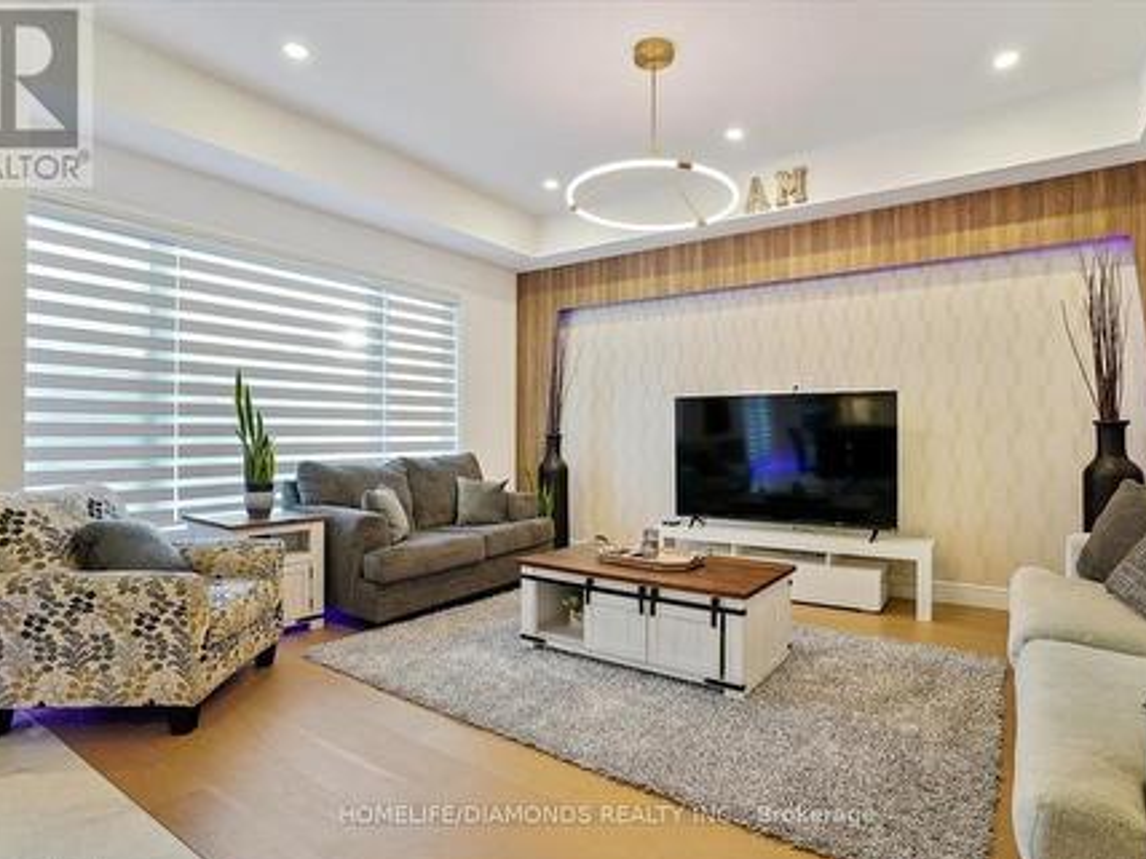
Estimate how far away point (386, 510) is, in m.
4.004
